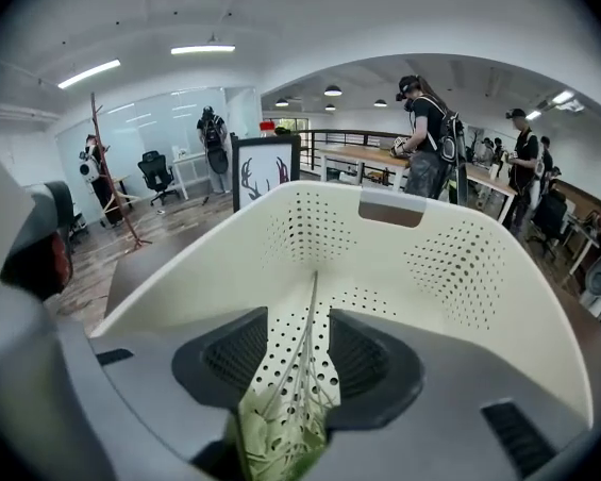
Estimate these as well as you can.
pixel (330, 172) depth value (centimeters):
273
camera-to-pixel (435, 163) distance (centimeters):
94
depth separation pixel (312, 316) to pixel (337, 179) (centimeters):
252
